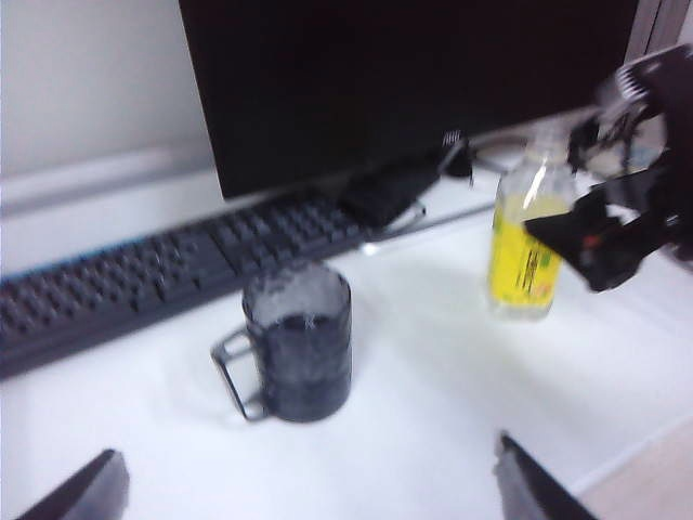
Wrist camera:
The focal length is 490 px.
How far would I have to move to get from the cup at pixel x=299, y=340 to the bottle at pixel x=527, y=244 in a straight line? Tell me briefly.
I get 0.202 m.
Camera-to-bottle at pixel x=527, y=244 range? Tell me briefly.
Roughly 0.396 m from the viewpoint.
If I'm looking through this camera, how far away is the point at x=348, y=285? Tell me briefly.
Roughly 0.354 m from the viewpoint.
Determine whether the point at x=663, y=379 or the cup at pixel x=299, y=340 is closer to the camera. Tell me briefly.
The cup at pixel x=299, y=340 is nearer the lens.
the depth at the point at x=199, y=441? Tell me briefly.
0.364 m or so.
In this photo, does the point at x=563, y=276 lie less than 0.3 m from the point the shot was taken from?
No
what is distance between the point at x=95, y=468 and the point at x=563, y=276
Tell me briefly.
The distance is about 0.490 m.
